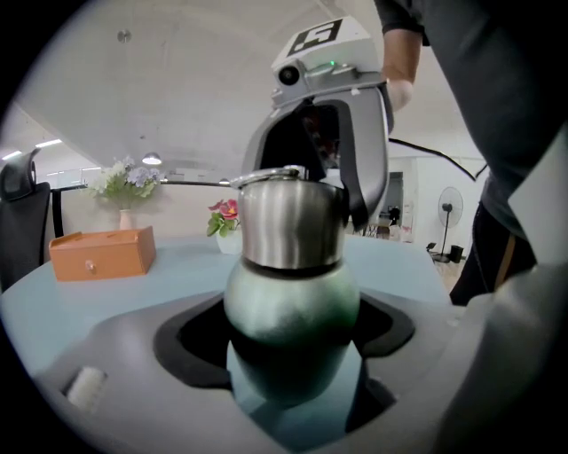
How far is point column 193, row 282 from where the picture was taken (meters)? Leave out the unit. 0.197
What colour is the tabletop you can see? Light blue
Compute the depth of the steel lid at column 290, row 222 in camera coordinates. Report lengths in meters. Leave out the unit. 0.064
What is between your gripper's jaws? A rounded metallic container with a silver top and a greenish lower part is between the jaws.
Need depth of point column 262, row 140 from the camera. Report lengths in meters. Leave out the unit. 0.092
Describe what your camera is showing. A round metallic container with a silver top and a greenish lower part sits between gripper jaws, with a light blue table behind it holding a brown box and flowers, and a person standing at the right.
